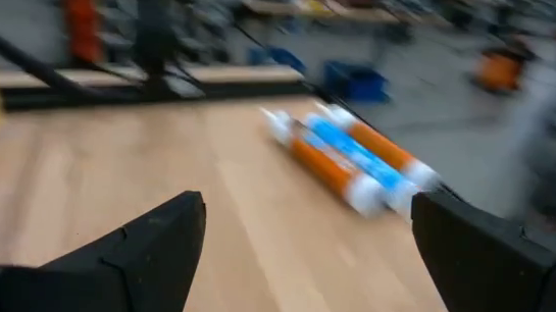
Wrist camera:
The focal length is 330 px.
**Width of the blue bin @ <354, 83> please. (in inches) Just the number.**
21.3

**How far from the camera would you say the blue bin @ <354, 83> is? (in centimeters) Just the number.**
273.6

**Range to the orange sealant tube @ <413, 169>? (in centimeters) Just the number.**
48.4

